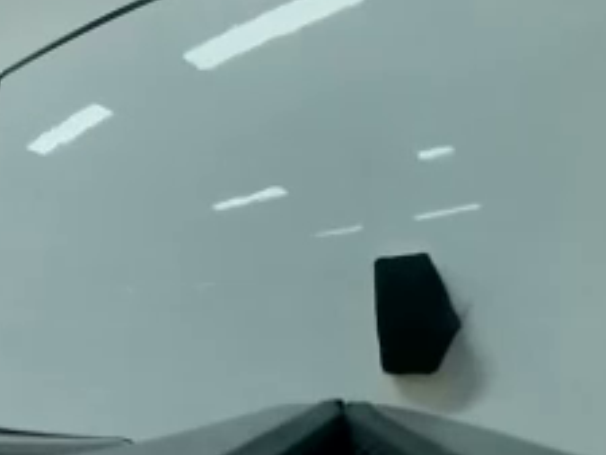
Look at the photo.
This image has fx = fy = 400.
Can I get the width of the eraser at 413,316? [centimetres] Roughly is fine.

Approximately 7 cm

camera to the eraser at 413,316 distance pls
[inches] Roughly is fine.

Approximately 14 in

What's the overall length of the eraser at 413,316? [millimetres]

Approximately 110 mm

